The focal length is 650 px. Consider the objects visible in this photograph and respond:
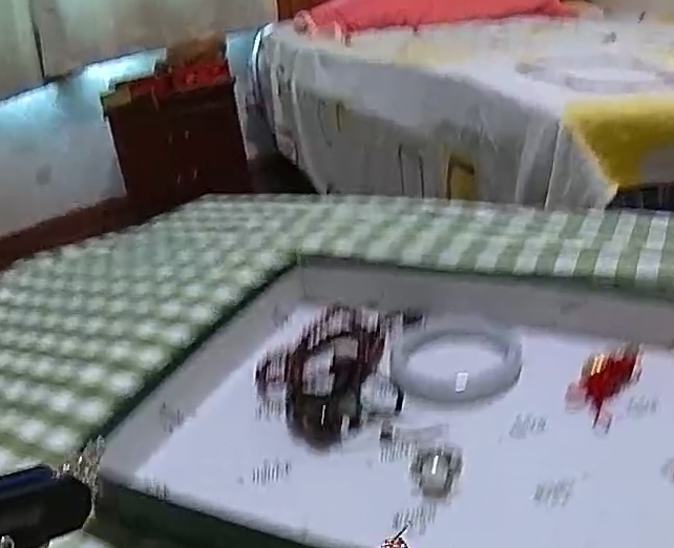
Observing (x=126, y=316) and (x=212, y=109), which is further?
(x=212, y=109)

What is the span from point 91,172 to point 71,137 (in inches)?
6.91

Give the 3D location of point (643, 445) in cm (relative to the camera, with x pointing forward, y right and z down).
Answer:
(25.9, 13.7, 7.3)

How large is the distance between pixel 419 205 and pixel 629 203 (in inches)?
8.68

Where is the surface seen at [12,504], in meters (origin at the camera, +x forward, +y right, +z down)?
(0.162, -0.096, 0.061)

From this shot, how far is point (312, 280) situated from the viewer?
0.424 meters

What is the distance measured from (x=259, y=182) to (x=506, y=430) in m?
2.236

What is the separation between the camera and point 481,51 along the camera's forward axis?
107.5 centimetres

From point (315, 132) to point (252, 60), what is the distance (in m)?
0.950

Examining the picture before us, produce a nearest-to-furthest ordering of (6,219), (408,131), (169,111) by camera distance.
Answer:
1. (408,131)
2. (169,111)
3. (6,219)

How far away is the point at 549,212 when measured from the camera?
1.813 feet

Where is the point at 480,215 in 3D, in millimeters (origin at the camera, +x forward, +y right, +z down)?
(551, 122, -53)

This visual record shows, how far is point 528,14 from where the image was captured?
214.4 cm

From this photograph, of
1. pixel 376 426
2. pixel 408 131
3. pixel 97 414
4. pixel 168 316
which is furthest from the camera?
pixel 408 131

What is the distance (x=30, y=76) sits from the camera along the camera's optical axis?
2185 millimetres

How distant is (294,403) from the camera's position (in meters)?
0.317

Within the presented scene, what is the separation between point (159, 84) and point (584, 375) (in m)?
2.135

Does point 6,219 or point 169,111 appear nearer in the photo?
point 169,111

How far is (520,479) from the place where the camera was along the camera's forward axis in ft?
0.836

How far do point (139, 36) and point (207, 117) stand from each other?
0.497 m

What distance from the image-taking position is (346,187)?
143.5 centimetres

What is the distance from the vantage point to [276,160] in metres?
2.528

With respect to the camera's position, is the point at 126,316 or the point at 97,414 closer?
the point at 97,414
